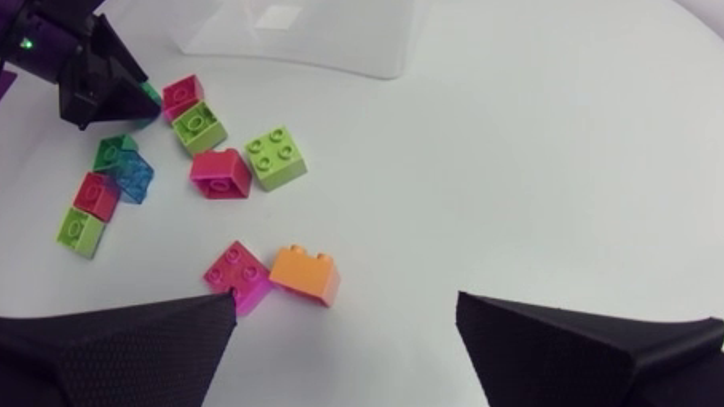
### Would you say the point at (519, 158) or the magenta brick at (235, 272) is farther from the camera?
the point at (519, 158)

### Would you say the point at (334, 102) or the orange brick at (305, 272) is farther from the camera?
the point at (334, 102)

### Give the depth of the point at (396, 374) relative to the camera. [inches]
7.4 in

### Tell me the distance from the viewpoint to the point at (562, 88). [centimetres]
27.0 cm

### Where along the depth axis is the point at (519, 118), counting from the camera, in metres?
0.257 m

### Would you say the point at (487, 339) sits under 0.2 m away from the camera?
yes

